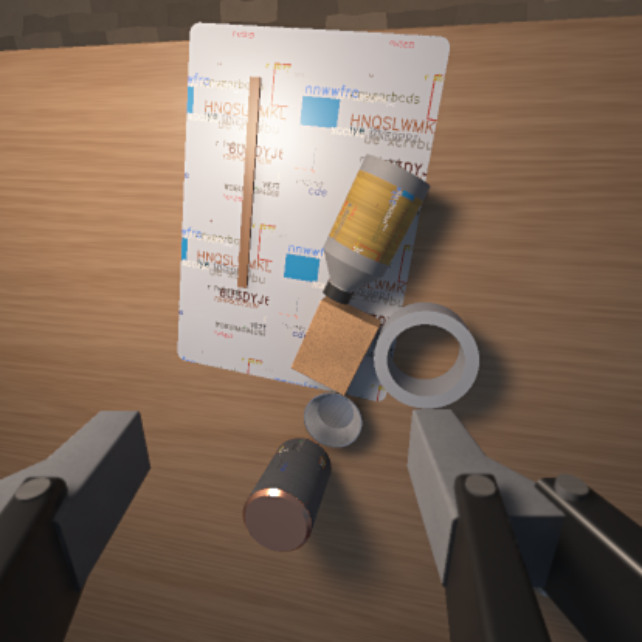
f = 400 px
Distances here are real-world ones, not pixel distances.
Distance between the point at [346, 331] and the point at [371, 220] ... 0.119 metres
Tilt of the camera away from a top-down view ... 18°
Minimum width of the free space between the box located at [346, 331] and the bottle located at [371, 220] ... 0.008 metres
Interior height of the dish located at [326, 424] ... 0.022 metres
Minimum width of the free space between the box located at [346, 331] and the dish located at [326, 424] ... 0.006 metres
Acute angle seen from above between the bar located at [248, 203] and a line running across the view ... 83°
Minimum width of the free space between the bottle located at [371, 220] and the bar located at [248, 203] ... 0.097 metres
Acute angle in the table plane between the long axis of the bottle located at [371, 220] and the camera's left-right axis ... 64°
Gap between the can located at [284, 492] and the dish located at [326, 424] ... 0.016 metres
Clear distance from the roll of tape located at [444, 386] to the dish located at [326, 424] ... 0.046 metres
